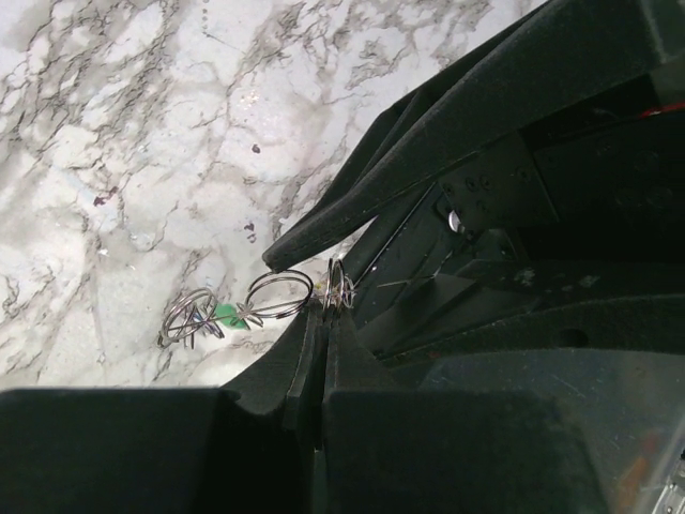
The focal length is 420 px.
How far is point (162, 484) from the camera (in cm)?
2.9
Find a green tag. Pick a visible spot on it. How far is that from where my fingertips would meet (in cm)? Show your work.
Where the fingertips would meet: pixel (327, 315), depth ≈ 14.9 cm
Green tag: pixel (229, 311), depth ≈ 40.7 cm
Forward = object depth − fingertip depth = 40.7 − 14.9 = 25.8 cm
Right of the fingertips ≈ -10.6 cm
Down from the fingertips ≈ 2.9 cm
Straight-line distance = √(forward² + right² + down²) = √(25.8² + (-10.6)² + 2.9²) = 28.0 cm
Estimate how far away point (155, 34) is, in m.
0.398
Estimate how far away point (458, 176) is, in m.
0.162
